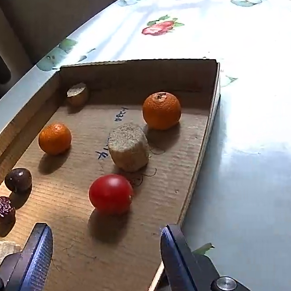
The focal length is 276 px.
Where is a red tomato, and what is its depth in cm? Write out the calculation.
Position in the image: (110, 193)
Edges: (88, 194), (133, 194)
Size in the image = 133 − 88 = 45 px
True size ≈ 3.3 cm
Depth = focal length × true size ÷ size in the image = 276 × 3.3 ÷ 45 = 20.2 cm
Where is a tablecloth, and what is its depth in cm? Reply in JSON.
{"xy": [267, 126], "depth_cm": 20.9}
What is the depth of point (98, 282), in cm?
17.3
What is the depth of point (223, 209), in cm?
17.9
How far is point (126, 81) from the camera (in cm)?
30.1
